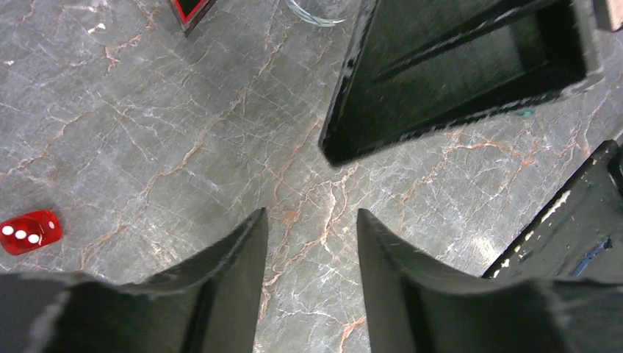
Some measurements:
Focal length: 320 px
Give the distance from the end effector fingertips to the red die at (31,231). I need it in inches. 5.2
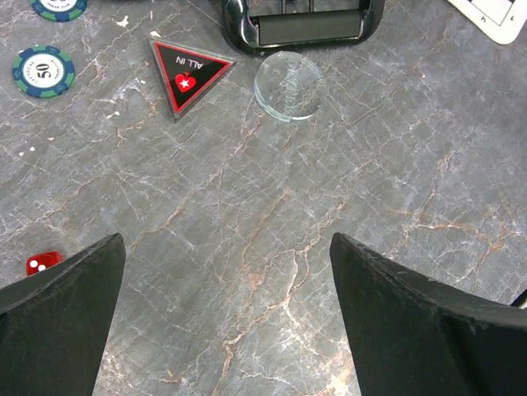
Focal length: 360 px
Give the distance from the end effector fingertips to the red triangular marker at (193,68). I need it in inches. 6.6
